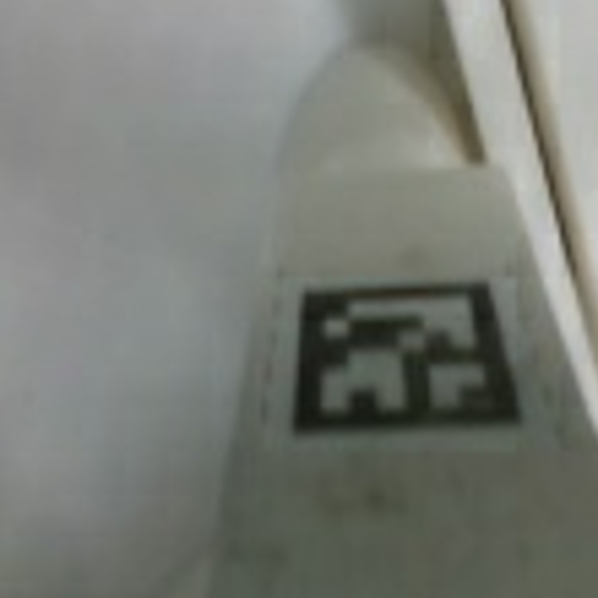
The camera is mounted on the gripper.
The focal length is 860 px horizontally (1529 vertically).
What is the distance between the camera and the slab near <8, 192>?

14.9 cm

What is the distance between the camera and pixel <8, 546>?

16.5 cm

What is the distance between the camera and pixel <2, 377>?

15.7 cm

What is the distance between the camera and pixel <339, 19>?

14.2 cm

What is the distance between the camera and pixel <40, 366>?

15.7 cm

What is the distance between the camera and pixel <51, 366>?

15.7 cm

